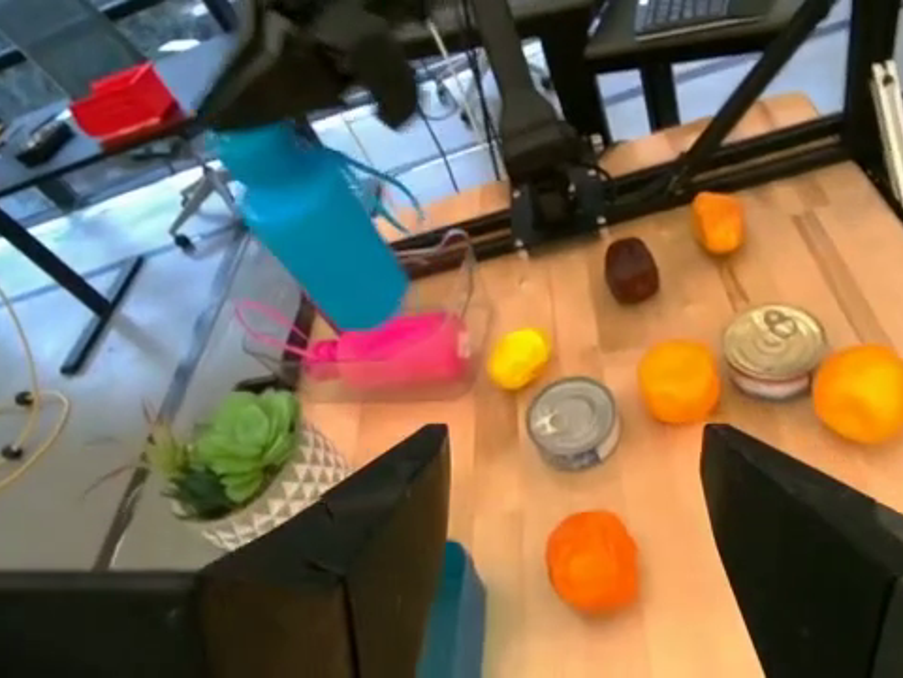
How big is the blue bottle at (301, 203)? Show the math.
Physical span: about 15.7 cm
Opposite edges: (261, 129), (368, 328)
Apparent span = sqrt((368 - 261)^2 + (328 - 129)^2) = 226 px
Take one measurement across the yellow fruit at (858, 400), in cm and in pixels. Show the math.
Physical span: about 7.6 cm
Opposite edges: (831, 428), (901, 358)
Apparent span = sqrt((901 - 831)^2 + (428 - 358)^2) = 99 px
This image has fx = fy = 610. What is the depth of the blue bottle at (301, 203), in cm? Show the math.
Depth = focal length * physical span / apparent span = 610 * 15.7 / 226 = 42.4 cm
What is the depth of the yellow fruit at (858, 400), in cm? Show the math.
Depth = focal length * physical span / apparent span = 610 * 7.6 / 99 = 46.8 cm
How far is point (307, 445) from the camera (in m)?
0.539
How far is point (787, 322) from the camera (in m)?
0.558
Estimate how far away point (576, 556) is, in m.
0.456
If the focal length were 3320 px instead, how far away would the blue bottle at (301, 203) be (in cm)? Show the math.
Depth = focal length * physical span / apparent span = 3320 * 15.7 / 226 = 230.6 cm
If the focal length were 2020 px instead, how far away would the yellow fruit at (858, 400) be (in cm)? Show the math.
Depth = focal length * physical span / apparent span = 2020 * 7.6 / 99 = 155.1 cm
